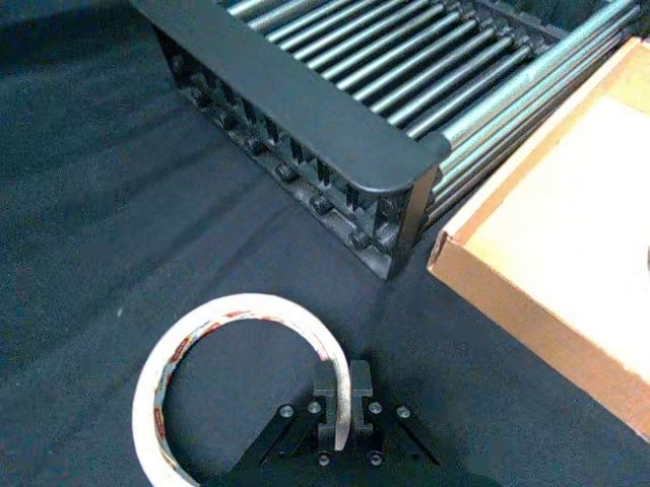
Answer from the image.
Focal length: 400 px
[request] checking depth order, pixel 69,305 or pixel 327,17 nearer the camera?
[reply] pixel 69,305
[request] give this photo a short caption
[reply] gripper holding a white ring over dark cloth
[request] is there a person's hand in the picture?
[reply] no
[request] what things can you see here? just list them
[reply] white ring, black gripper, black rack with metal rods, cardboard box, dark cloth
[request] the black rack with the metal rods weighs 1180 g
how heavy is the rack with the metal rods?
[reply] 1180 g
